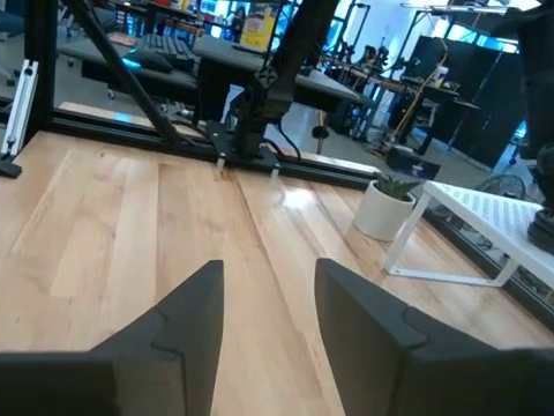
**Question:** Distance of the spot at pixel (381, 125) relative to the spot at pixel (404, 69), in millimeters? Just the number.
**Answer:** 690

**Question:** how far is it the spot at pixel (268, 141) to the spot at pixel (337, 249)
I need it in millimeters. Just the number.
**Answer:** 324

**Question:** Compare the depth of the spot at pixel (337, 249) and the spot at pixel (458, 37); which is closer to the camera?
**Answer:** spot at pixel (337, 249)

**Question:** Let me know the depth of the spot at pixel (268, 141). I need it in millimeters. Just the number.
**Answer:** 784

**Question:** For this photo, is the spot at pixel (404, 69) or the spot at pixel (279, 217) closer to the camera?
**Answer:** spot at pixel (279, 217)

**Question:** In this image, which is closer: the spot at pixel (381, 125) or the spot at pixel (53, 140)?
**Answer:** spot at pixel (53, 140)

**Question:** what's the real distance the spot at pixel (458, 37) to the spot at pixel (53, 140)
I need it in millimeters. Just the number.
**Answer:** 5103

